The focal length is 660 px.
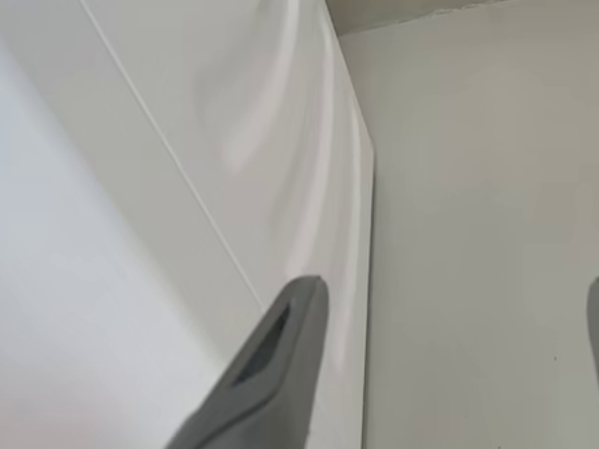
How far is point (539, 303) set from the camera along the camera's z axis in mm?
535

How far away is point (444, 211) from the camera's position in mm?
654

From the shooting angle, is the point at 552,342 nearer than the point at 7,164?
No

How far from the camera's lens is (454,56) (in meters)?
0.85

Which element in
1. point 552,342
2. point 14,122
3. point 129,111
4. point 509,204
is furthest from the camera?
point 509,204

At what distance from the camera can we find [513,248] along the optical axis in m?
0.59

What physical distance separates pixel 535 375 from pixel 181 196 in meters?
0.33

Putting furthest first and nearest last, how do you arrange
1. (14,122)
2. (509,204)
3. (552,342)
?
(509,204)
(552,342)
(14,122)

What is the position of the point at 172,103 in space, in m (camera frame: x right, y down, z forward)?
(-0.056, -0.054, 0.307)

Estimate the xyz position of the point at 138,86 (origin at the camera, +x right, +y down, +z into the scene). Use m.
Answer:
(-0.064, -0.057, 0.283)

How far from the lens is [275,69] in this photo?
0.45 meters

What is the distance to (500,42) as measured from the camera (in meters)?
0.83

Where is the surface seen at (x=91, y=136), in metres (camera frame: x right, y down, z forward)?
(-0.072, -0.032, 0.250)

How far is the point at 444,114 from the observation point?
0.77 m

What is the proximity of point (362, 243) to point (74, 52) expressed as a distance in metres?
0.40

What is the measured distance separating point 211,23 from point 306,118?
15.7 centimetres

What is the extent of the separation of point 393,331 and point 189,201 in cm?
31.0

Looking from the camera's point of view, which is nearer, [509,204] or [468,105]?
[509,204]

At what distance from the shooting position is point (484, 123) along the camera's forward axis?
0.73 m

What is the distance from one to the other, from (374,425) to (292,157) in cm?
21.9

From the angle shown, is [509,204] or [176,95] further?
[509,204]

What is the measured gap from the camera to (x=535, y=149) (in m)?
0.67

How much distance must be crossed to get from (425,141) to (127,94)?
0.51 meters
